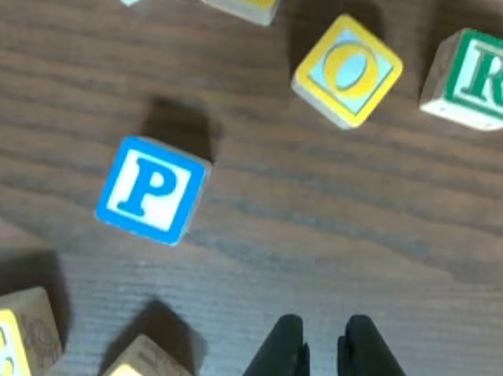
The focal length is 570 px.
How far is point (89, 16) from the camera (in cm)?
22.1
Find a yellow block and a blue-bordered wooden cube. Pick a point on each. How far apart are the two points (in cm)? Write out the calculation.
Yellow block: pixel (347, 72), depth ≈ 20.1 cm
Blue-bordered wooden cube: pixel (159, 176), depth ≈ 19.4 cm
Gap in the image plane ≈ 7.4 cm
Depth gap = 20.1 - 19.4 = 0.7 cm
Distance = √(gap in the image plane² + depth gap²) = √(7.4² + 0.7²) = 7.4 cm
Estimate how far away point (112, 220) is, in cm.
19.2
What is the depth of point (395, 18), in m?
0.23
